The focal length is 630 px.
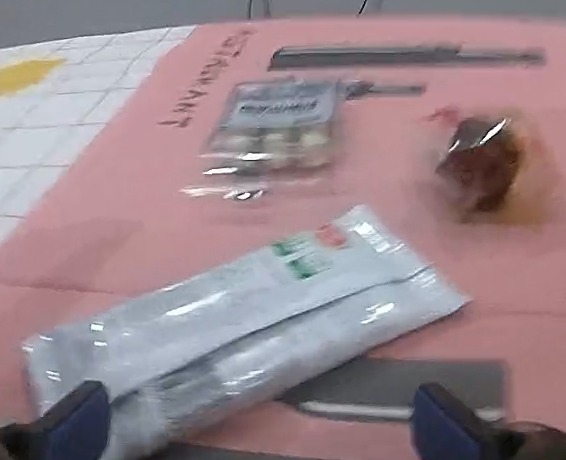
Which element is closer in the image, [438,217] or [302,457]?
[302,457]

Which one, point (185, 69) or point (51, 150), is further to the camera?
point (185, 69)

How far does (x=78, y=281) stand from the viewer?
9.03 inches

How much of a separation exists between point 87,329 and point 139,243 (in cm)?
5.8

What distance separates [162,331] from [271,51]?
25.9 centimetres

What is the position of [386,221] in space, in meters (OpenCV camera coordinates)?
(0.039, -0.003, 0.235)

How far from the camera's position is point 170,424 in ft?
0.534

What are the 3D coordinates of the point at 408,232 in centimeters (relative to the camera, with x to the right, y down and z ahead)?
(4.6, 0.1, 22.8)

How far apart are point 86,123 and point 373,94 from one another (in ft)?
0.526

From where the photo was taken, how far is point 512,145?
0.704 ft

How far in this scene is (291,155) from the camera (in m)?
0.277

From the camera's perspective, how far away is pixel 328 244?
219 millimetres

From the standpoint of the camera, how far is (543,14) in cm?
128.0

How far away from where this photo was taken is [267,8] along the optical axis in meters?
1.412

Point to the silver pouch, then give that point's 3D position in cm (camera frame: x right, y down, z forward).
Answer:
(240, 325), at (-1.3, 2.8, 18.8)

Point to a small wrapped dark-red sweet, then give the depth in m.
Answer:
(481, 164), 0.215 m

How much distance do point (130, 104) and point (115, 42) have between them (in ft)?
0.464

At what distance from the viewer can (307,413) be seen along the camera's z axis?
0.168m

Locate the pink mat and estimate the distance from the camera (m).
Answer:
(138, 215), 0.261 m

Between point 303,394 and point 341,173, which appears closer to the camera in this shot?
point 303,394
